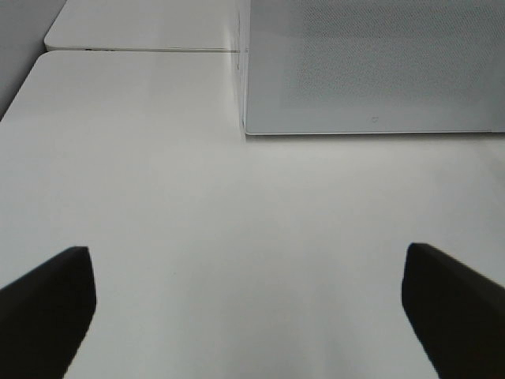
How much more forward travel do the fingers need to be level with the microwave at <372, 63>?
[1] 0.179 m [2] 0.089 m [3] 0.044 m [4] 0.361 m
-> 4
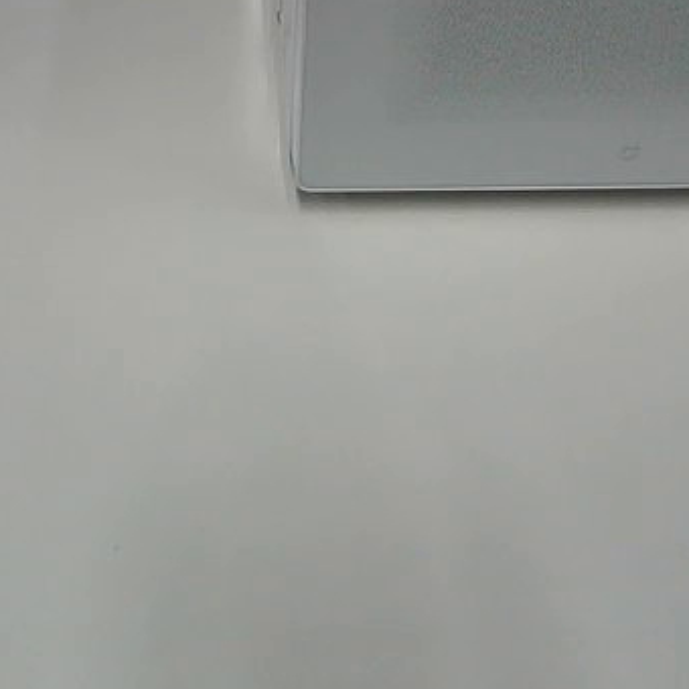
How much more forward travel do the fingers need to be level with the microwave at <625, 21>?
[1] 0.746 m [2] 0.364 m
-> 2
